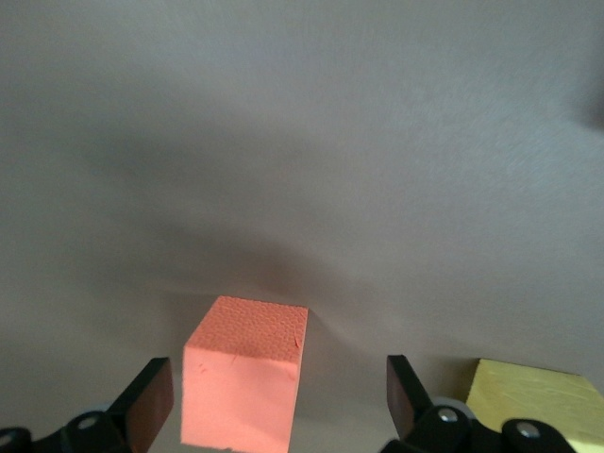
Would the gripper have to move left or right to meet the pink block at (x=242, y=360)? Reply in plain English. left
